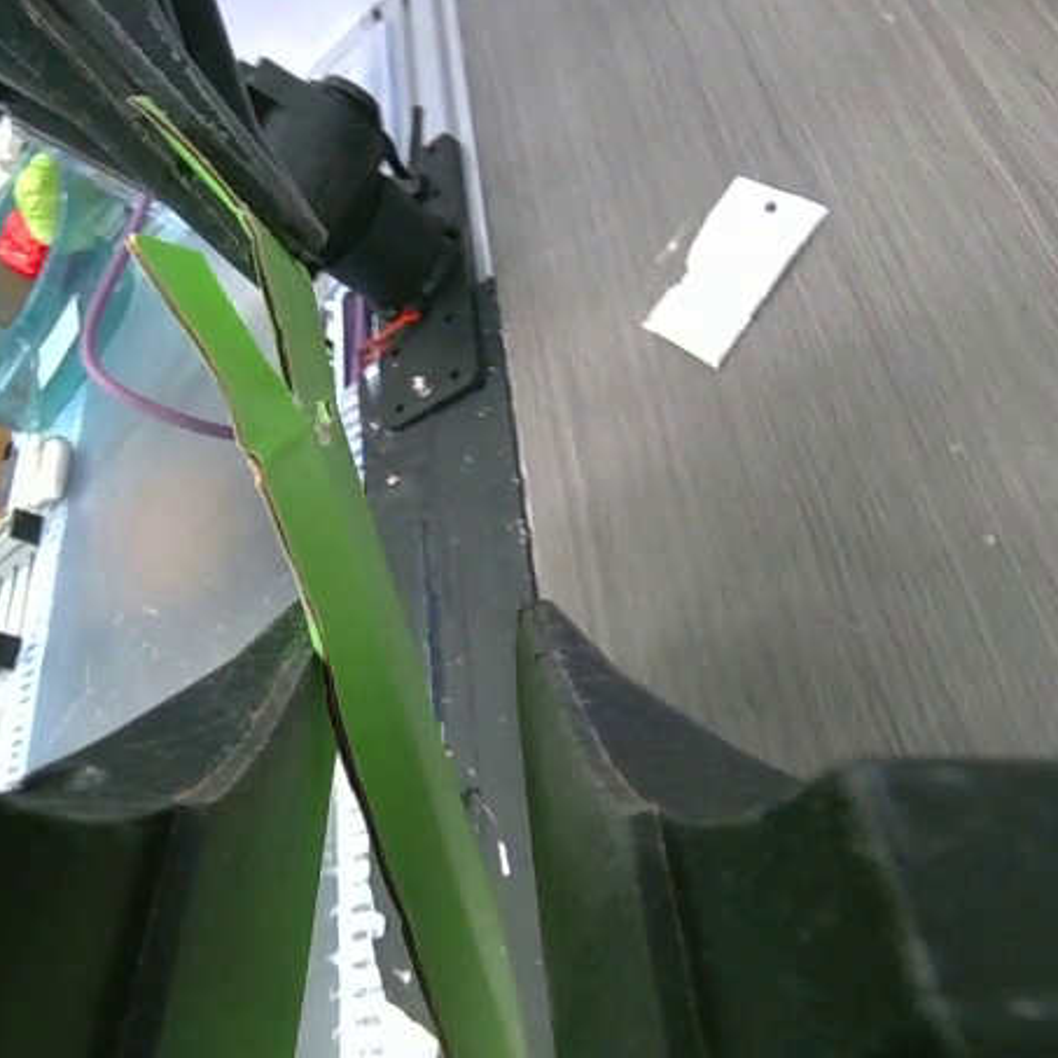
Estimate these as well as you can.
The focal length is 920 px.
Input: What's the real length of the white paper slip seen at <755, 230>, longest dimension?
Output: around 7.7 centimeters
Input: Estimate the distance between the camera and the white paper slip seen at <755, 230>.
Output: It's about 38.8 centimeters away.
